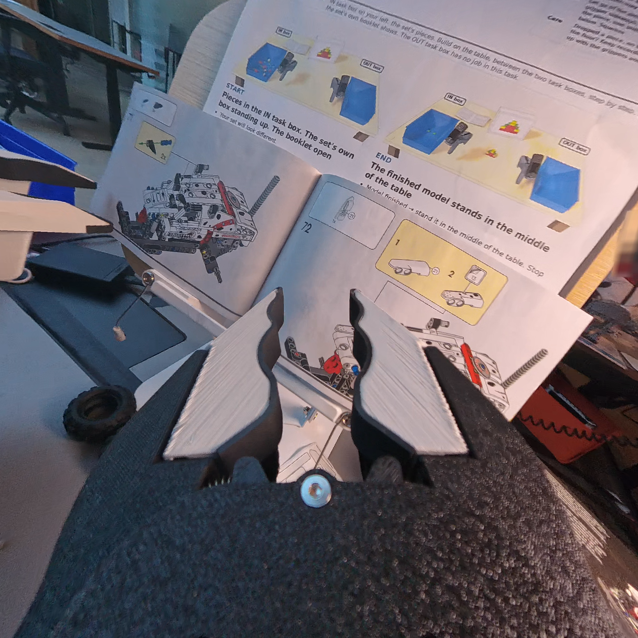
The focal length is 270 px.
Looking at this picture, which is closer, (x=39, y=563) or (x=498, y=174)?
(x=498, y=174)

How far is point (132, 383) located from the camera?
1.027 ft

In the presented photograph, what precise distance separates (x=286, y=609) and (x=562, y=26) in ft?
0.944

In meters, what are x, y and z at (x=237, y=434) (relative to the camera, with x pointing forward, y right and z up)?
(0.066, -0.020, -0.028)

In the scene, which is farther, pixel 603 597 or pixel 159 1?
pixel 159 1

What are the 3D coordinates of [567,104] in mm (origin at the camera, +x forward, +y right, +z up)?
(154, 143, 123)

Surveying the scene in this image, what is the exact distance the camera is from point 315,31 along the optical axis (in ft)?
0.615

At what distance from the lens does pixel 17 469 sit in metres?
0.226

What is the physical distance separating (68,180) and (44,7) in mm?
6791

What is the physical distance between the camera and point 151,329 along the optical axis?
379mm

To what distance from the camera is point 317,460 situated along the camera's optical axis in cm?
31.2

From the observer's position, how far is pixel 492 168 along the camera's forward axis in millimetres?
162

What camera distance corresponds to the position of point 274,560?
4.3cm

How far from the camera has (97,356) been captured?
32.2 cm

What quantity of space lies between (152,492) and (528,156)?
0.229 meters

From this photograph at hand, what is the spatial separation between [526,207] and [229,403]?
0.191 m

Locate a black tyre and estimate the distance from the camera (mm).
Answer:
[99,410], 276 mm

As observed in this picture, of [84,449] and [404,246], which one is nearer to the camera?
[404,246]
